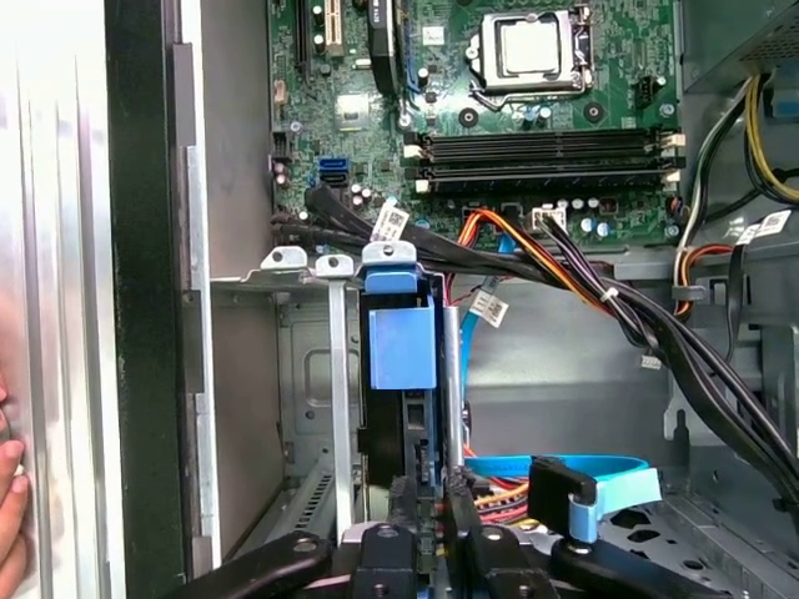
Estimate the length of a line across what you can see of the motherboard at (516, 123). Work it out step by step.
Physical size ≈ 24.4 cm
Endpoints: (272, 123), (678, 123)
Size in the image = 678 - 272 = 406 px
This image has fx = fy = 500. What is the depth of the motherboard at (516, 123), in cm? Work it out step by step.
Depth = focal length · physical size / size in the image = 500 · 24.4 / 406 = 30.0 cm
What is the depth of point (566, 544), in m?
0.107
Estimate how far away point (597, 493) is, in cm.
11.1
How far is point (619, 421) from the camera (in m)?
0.313
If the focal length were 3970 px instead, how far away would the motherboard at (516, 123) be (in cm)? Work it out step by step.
Depth = focal length · physical size / size in the image = 3970 · 24.4 / 406 = 238.6 cm
